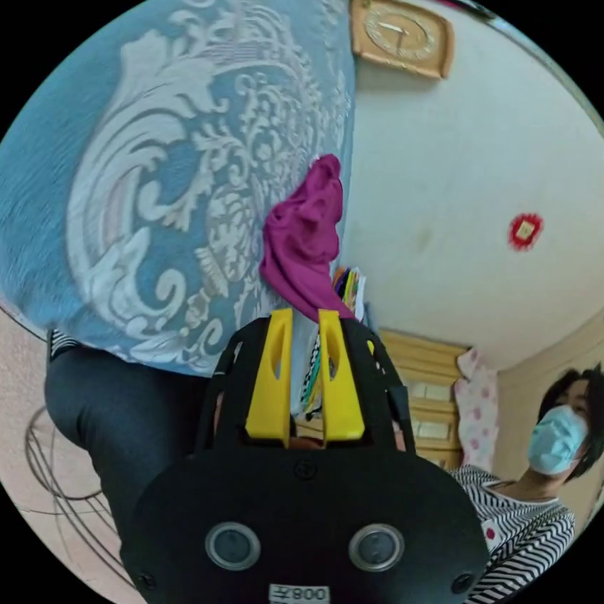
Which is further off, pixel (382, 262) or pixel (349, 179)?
pixel (382, 262)
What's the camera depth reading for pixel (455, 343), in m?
about 3.02 metres
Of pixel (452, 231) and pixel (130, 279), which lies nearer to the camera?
pixel (130, 279)
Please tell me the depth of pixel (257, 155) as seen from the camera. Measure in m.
about 0.25 metres
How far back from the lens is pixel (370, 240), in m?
about 2.01 metres
